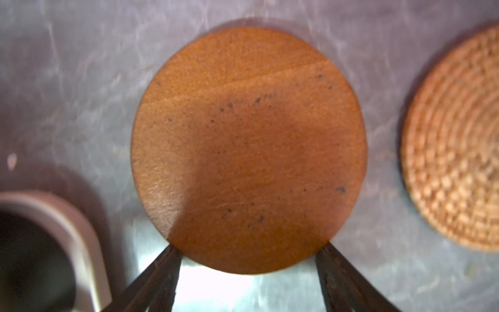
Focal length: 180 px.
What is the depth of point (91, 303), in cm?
9.7
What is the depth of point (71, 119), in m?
0.091
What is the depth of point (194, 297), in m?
0.101
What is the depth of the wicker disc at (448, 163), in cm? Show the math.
Actual span: about 9.0 cm
Edges: (448, 50), (448, 238)
Apparent span = 238 - 50 = 188 px
Depth = focal length * actual span / apparent span = 180 * 9.0 / 188 = 8.6 cm
